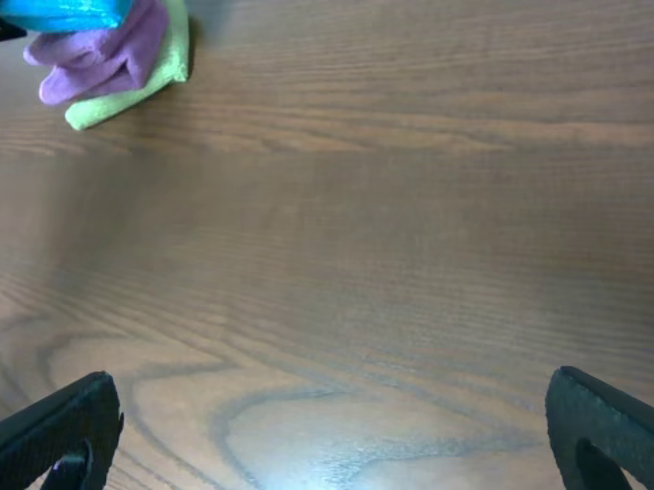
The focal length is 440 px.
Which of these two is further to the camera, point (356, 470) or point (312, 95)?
point (312, 95)

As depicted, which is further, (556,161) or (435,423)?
(556,161)

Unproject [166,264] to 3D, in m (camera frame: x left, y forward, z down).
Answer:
(0.138, 0.381, 0.017)

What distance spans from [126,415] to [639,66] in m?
0.44

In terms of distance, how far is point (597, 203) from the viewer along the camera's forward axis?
10.30 inches

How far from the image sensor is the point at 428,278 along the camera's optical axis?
285mm

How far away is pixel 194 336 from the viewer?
0.34m

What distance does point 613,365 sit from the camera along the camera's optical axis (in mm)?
227

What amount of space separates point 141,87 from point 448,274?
15.23 inches

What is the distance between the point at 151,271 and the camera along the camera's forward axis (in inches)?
15.18

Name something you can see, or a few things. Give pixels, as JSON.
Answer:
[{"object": "cloth", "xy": [71, 11]}]

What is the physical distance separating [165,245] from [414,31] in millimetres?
284

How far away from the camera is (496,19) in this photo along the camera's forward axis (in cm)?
34.4

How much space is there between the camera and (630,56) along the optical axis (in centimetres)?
28.9

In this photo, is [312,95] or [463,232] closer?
[463,232]

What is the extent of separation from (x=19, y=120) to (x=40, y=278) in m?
0.28

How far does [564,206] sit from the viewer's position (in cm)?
26.8

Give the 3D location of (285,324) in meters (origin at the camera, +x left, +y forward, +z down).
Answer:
(0.029, 0.312, 0.056)
